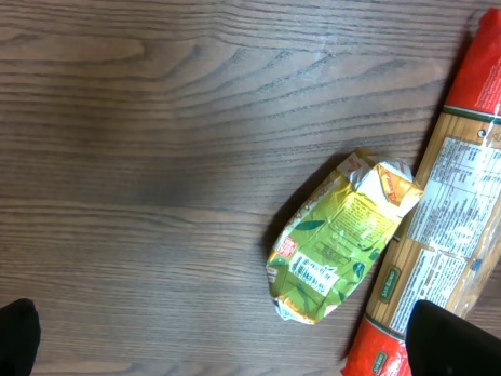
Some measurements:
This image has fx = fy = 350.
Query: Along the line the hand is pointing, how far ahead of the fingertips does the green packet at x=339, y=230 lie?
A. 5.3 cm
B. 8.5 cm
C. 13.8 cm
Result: C.
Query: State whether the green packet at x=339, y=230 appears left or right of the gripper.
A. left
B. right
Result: B.
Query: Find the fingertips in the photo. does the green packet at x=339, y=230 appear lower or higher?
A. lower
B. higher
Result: B.
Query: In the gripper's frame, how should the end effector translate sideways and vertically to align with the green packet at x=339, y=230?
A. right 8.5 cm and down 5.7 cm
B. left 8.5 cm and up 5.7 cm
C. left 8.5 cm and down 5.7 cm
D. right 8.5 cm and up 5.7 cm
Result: A.
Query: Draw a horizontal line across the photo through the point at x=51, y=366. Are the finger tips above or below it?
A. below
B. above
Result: B.
